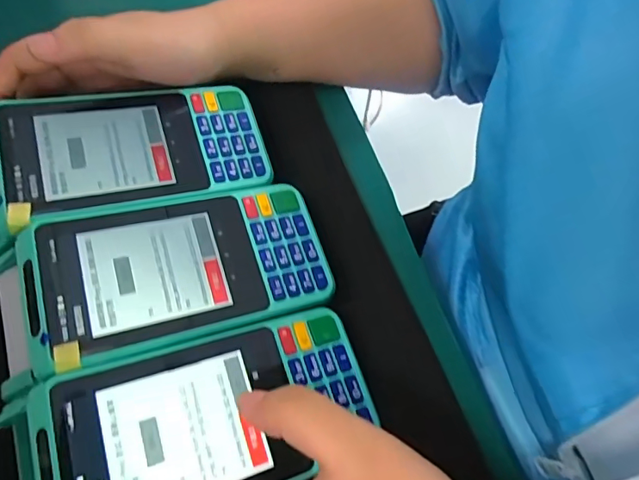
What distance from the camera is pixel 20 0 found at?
607 millimetres

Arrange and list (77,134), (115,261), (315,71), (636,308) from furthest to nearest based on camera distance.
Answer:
1. (315,71)
2. (77,134)
3. (115,261)
4. (636,308)

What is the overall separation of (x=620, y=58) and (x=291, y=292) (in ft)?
0.553

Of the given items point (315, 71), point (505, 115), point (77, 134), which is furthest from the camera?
point (315, 71)

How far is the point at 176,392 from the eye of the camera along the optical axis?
21.7 centimetres

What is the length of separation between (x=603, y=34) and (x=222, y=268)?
0.611 ft

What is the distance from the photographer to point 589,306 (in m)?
0.174

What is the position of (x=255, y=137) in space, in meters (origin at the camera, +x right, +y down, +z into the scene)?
(-0.039, -0.062, 0.290)

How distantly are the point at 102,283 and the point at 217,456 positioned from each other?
0.093 meters

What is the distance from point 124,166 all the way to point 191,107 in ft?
0.186

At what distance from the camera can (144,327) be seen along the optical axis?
22.3cm

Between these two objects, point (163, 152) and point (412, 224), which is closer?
point (163, 152)

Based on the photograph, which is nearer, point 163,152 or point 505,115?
point 505,115

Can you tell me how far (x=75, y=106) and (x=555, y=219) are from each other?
24.4cm

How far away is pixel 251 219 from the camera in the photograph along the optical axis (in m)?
0.264

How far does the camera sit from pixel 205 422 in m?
0.218

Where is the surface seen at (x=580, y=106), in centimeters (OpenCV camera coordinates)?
(9.0, -4.7, 17.3)

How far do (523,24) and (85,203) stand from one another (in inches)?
8.40

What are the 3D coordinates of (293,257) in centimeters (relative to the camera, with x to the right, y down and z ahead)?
(-1.5, 0.9, 26.2)

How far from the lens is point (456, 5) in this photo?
0.309 metres

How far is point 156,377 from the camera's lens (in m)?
0.216

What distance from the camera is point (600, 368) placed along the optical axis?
0.566ft
